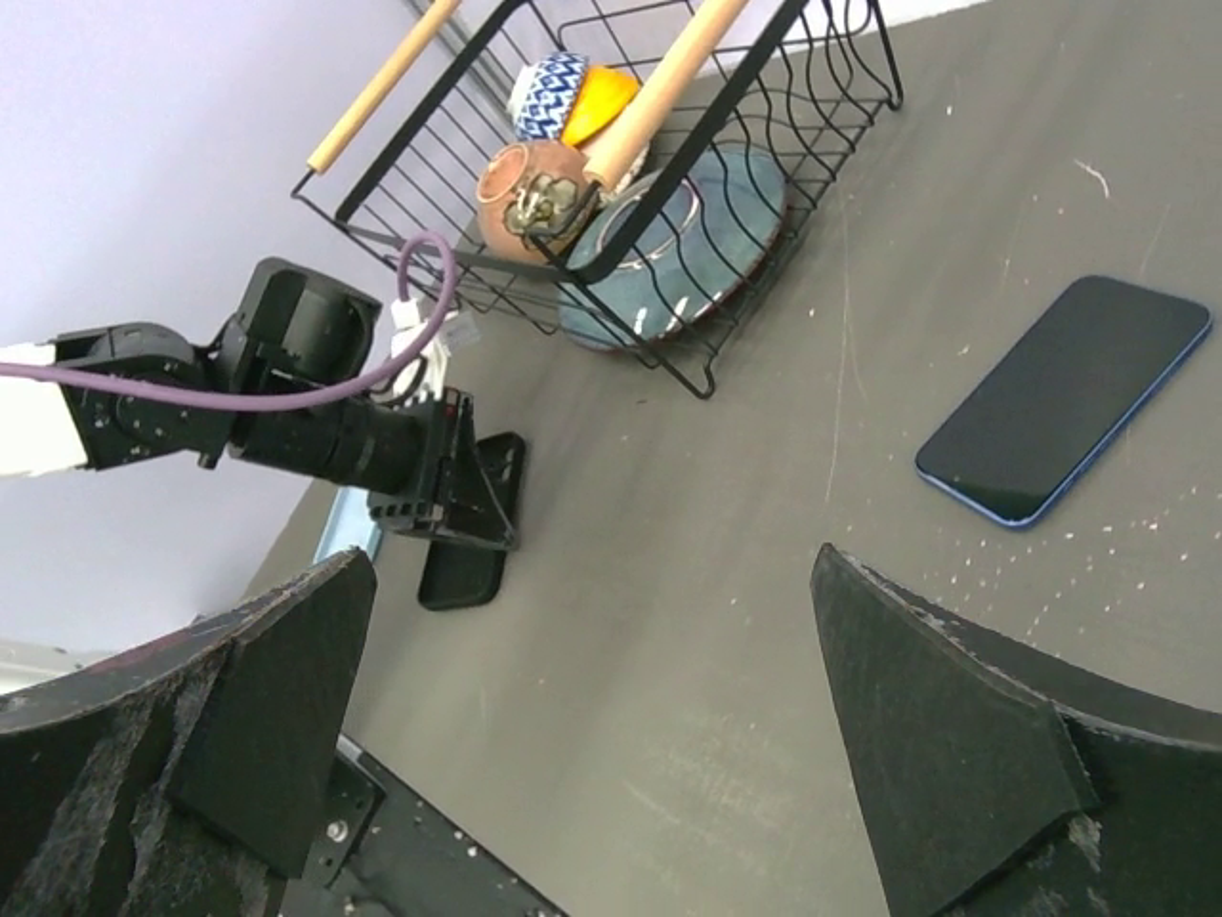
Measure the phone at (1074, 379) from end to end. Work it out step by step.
True span ≈ 14.6 cm
Endpoints: (964, 501), (1154, 292)
Span in pixels = √((1154 - 964)² + (501 - 292)²) = 282 px
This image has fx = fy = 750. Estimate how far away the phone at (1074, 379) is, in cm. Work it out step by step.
Depth = focal length · true span / span in pixels = 750 · 14.6 / 282 = 38.8 cm
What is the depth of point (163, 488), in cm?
74.9
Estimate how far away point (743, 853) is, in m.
0.36
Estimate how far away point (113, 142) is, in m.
0.68
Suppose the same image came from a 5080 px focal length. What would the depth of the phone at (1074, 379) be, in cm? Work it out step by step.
Depth = focal length · true span / span in pixels = 5080 · 14.6 / 282 = 263.0 cm
